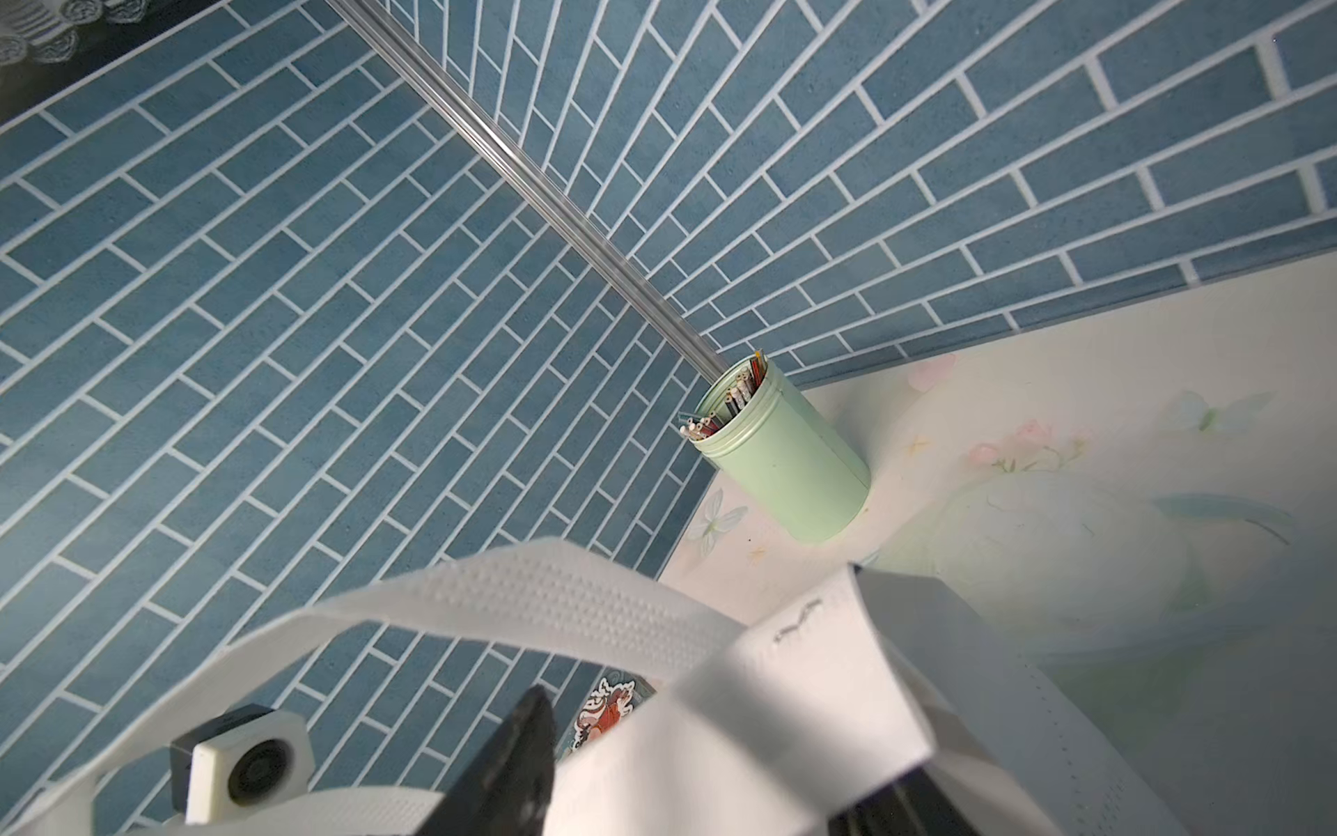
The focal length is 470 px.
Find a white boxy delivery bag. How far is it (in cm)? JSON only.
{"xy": [870, 683], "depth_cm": 7.7}
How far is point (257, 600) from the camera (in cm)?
53.0
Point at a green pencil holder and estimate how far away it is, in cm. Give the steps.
Position in the image: (777, 448)
Edge pixels: (754, 499), (827, 423)
Apparent size = sqrt((827 - 754)^2 + (499 - 423)^2) = 105 px
True size: about 9.8 cm
Depth = focal length * true size / apparent size = 470 * 9.8 / 105 = 43.9 cm
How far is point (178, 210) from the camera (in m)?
0.532
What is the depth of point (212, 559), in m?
0.516
